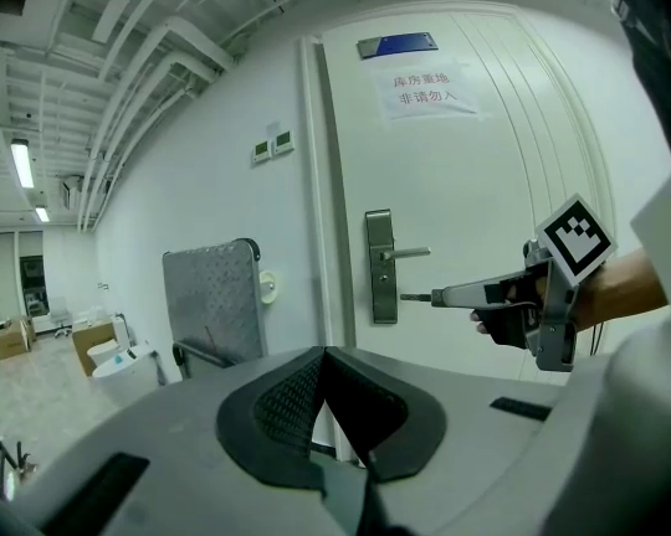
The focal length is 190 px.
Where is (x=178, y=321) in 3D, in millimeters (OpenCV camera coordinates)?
(-713, 261, 684)

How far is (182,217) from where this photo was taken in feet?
2.89

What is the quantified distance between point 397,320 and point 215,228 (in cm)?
86.5

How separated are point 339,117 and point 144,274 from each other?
1.87m

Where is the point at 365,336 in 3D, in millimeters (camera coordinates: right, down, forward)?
(97, 217, 575)

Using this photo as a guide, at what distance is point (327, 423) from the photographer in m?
0.71

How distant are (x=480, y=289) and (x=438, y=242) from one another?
35.0cm

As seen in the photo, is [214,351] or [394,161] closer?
[394,161]

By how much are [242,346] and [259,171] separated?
67.0cm

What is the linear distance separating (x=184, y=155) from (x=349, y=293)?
1.27 m

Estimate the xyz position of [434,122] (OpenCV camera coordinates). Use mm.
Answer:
(302, -425, 436)

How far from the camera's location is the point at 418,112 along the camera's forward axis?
0.44 metres

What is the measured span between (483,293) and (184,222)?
127.8cm

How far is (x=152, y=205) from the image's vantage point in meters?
1.02

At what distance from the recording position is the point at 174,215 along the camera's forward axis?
90.9cm

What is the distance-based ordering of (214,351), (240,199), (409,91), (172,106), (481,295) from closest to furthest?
(481,295)
(409,91)
(214,351)
(240,199)
(172,106)

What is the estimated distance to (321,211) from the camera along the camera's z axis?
59.3 centimetres

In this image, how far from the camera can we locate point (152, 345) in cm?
133.3

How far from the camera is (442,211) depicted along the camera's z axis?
471mm

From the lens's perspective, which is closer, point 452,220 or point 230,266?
point 452,220

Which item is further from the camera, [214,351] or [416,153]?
[214,351]

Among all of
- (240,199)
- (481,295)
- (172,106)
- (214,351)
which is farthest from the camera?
(172,106)

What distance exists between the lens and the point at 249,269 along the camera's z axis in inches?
20.14
